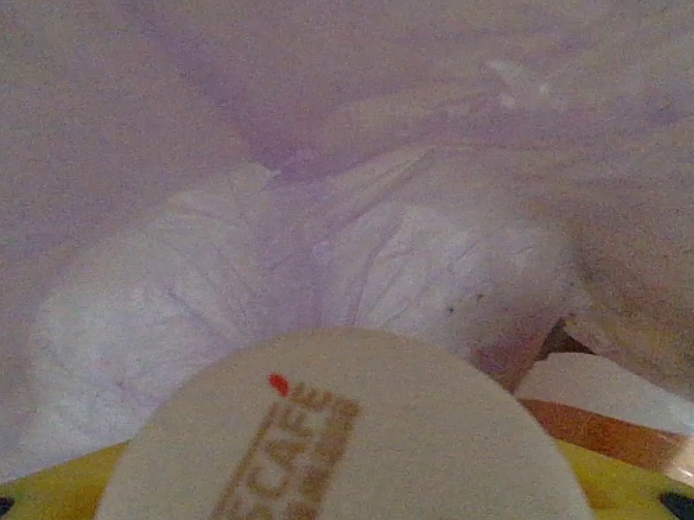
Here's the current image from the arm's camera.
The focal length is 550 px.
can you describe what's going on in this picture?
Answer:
a round, pale object with brown lettering and a small red mark is at the bottom, with yellow parts on either side of it. behind it is a crumpled, pale purple plastic bag or sheet that fills most of the view. there's also something white and orange-brown at the lower right.
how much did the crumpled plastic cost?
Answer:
can't tell from the photo
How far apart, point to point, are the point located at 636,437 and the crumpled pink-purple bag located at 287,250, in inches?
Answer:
3.9 inches
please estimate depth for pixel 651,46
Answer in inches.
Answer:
6.7 inches
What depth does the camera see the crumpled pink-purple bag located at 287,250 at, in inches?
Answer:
6.5 inches
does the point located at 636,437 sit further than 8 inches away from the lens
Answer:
No
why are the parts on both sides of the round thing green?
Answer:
they're actually yellow, not green.
